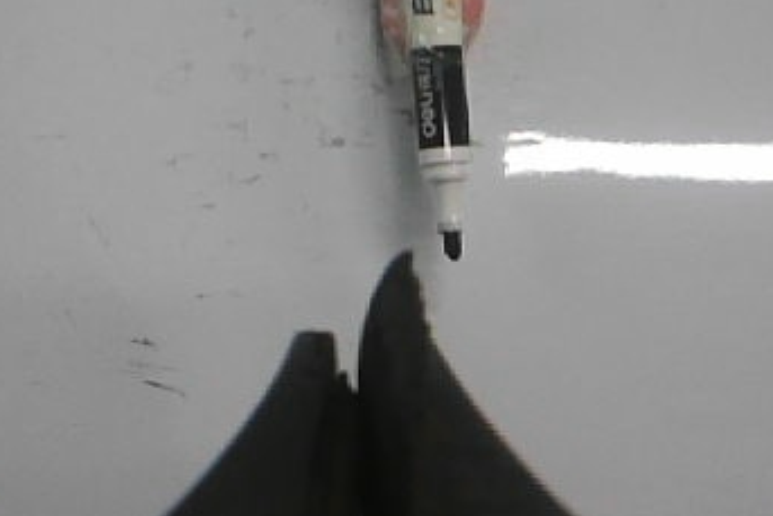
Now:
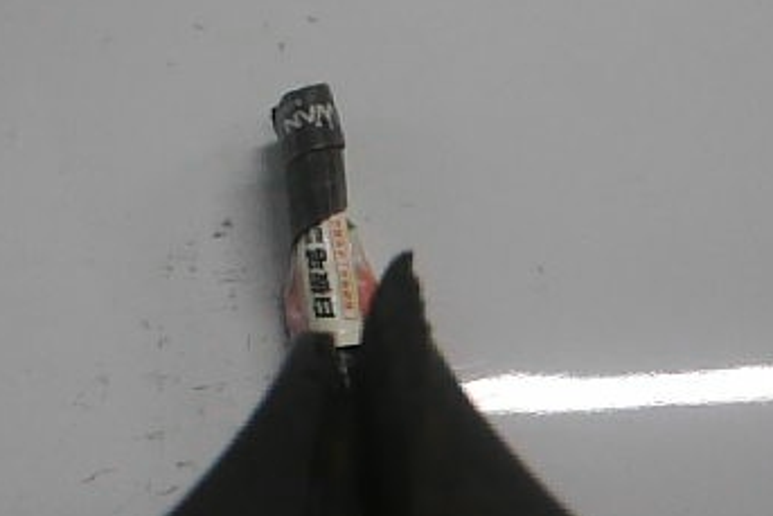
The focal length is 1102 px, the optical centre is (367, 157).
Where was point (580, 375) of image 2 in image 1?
[689, 98]
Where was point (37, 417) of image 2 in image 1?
[119, 98]
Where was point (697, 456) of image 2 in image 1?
out of view
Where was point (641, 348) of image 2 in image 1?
[759, 74]
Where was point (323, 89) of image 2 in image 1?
out of view
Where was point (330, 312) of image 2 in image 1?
[429, 8]
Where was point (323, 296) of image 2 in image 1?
out of view
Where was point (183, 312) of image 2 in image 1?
[272, 2]
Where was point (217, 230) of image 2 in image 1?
out of view
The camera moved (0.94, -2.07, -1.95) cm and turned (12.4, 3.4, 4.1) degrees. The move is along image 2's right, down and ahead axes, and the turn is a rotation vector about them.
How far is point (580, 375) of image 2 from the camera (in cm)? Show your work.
Same point in image 1: (689, 98)
Lens distortion: small
Corrected for the turn = (689, 98) rotated by (-12.4, -3.4, -4.1) degrees = (625, 316)
Parallax in y = 316 - 375 = -59 px
Pixels from centre = 316 - 157 = 159 px
Depth = (focal length · move down - pixels from centre · move ahead) / parallax = (1102 · (-2.07) - 159 · (-1.95)) / (-59) = (-2281.14 - (-310.05)) / (-59) = -1971.09 / (-59) = 33.4 cm
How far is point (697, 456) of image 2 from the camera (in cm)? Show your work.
Same point in image 1: out of view, so can't triangulate
Depth ≈ 33.5 cm
